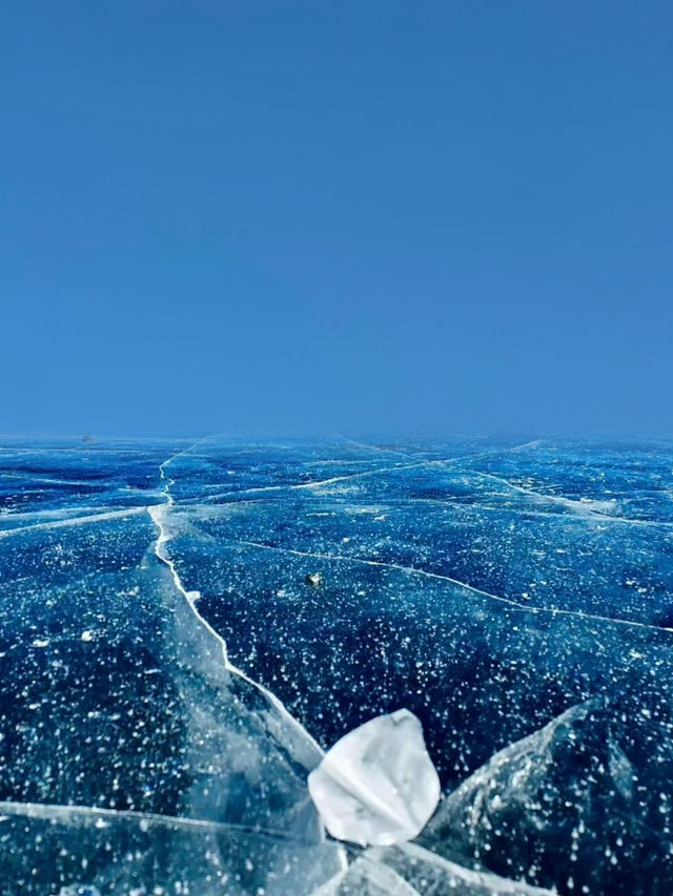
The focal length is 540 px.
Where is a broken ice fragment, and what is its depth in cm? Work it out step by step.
Position in the image: (376, 783)
Edges: (340, 839), (417, 720)
Size in the image = √((417 − 340)² + (839 − 720)²) = 142 px
True size ≈ 27.0 cm
Depth = focal length × true size ÷ size in the image = 540 × 27.0 ÷ 142 = 102.7 cm
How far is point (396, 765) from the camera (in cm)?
105.8
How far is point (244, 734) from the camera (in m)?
1.17
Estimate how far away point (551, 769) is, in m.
1.07
